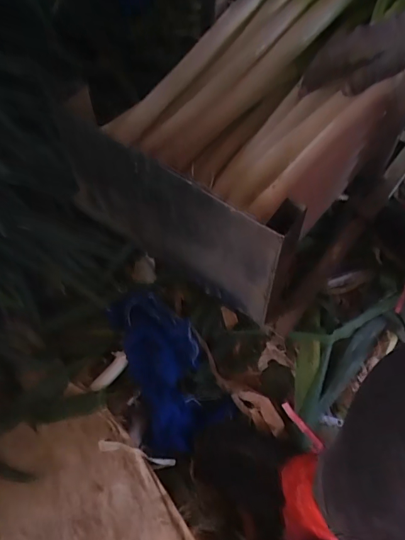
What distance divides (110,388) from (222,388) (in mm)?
165

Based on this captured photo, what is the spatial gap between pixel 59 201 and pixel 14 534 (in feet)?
1.52

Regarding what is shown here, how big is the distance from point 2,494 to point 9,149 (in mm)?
471

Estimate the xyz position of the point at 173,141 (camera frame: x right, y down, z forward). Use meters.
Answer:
(-0.035, -0.155, 0.515)

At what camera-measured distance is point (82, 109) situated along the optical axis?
1.493 feet

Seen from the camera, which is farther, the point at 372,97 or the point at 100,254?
the point at 100,254

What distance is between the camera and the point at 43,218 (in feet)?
2.17

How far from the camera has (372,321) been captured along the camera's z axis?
68.8 centimetres

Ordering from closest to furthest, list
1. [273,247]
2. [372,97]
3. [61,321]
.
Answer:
[273,247], [372,97], [61,321]

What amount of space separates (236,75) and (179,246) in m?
0.26

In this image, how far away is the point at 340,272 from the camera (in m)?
0.74

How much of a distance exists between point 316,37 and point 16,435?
0.69 m

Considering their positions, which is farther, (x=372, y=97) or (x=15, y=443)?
(x=15, y=443)

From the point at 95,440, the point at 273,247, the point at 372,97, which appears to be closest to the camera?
the point at 273,247

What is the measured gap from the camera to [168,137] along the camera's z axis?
50.7cm

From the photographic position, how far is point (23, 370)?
2.091ft

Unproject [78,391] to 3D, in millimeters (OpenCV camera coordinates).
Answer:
(-179, 175, 612)

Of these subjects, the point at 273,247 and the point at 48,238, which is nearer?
the point at 273,247

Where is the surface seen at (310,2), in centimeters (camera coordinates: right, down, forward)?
(15.6, -38.8, 61.5)

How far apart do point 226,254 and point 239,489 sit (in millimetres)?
356

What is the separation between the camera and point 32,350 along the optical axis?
0.67m

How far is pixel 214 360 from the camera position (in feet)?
2.17

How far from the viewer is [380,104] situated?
481 millimetres
